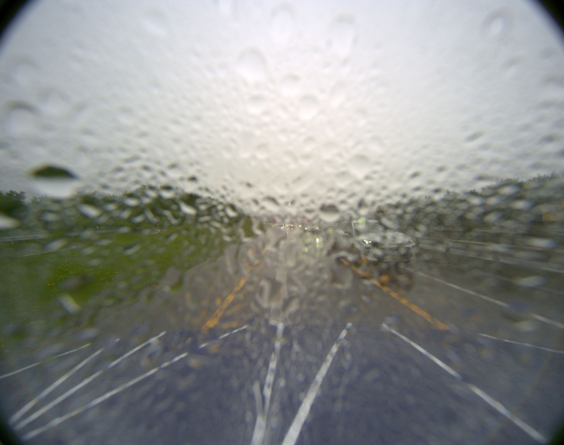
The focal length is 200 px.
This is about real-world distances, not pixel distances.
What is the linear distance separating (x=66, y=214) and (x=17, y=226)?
17.5 ft

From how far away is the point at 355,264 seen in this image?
7.57 m

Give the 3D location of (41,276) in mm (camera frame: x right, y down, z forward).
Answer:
(-8122, 1736, 6661)

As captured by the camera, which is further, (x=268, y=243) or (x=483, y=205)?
(x=483, y=205)

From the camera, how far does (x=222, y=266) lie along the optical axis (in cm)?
801

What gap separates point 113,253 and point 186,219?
189 feet

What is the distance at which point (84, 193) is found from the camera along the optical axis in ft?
201

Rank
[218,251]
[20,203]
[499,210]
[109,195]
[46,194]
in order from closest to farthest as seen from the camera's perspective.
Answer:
[218,251] < [20,203] < [46,194] < [499,210] < [109,195]

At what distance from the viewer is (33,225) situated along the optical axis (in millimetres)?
19706

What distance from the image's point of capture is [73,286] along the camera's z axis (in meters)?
5.80

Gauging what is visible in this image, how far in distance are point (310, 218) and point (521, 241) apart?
209 ft

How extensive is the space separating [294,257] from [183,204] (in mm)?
66754

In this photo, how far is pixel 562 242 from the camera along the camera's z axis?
905 cm

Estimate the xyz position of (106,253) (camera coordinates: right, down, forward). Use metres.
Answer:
(-9.33, 1.53, 10.50)

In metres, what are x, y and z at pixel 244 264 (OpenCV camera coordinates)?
(-1.57, 1.65, 8.15)

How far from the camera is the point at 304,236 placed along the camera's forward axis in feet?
74.8

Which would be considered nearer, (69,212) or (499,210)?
(69,212)

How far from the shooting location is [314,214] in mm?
74143

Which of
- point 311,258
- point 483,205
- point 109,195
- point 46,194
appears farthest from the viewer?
point 109,195

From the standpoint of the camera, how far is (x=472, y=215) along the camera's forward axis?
3843 centimetres

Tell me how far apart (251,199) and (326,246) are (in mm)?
21967

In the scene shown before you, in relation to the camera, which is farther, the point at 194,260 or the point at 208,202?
the point at 208,202

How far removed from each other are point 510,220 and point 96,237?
61.2m
